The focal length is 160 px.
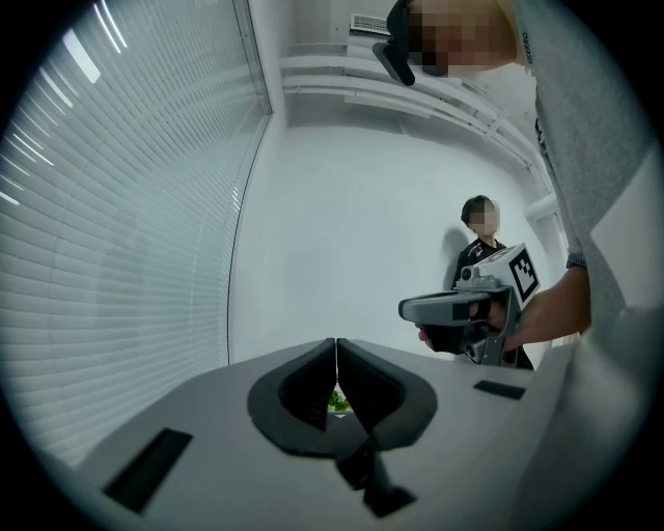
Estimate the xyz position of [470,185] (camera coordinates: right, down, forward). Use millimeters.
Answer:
(1278, -726, 1074)

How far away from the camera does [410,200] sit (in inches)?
38.71

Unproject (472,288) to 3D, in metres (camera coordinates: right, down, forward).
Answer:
(0.189, 0.034, 0.168)

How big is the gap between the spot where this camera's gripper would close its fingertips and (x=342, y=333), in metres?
0.756

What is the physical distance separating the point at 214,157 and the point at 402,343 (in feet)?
4.001

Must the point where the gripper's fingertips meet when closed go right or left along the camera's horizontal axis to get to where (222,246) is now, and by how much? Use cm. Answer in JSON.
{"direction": "left", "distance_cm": 41.8}

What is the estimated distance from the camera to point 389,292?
2.786ft

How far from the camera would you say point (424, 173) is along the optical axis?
3.445 ft

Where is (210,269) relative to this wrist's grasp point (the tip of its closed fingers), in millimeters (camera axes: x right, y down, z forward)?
(-419, -34, 340)

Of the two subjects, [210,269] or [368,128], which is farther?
[368,128]

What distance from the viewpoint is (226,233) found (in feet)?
1.765

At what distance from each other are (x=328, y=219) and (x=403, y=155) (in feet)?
2.934

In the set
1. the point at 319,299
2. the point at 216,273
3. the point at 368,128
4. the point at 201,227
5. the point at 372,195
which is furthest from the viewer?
the point at 368,128

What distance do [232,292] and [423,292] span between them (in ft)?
3.261

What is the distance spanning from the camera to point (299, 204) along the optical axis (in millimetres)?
933

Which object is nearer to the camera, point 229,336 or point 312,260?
point 229,336

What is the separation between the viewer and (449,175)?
107.2cm

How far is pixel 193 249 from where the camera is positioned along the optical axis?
37.2 centimetres

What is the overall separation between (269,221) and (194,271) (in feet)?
1.952

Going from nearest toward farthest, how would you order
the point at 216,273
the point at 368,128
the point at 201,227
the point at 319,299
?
the point at 201,227
the point at 216,273
the point at 319,299
the point at 368,128

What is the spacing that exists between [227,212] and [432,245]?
44.87 inches

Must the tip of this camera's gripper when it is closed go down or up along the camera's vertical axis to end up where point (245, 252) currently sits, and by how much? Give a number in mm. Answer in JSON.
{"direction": "up", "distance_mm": 103}

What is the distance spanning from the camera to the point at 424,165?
107.2cm

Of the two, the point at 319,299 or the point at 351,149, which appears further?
the point at 351,149

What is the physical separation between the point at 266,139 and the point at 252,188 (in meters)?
0.374

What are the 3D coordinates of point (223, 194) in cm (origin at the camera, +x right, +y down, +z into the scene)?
(-41.2, -26.3, 49.7)

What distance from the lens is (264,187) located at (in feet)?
2.686
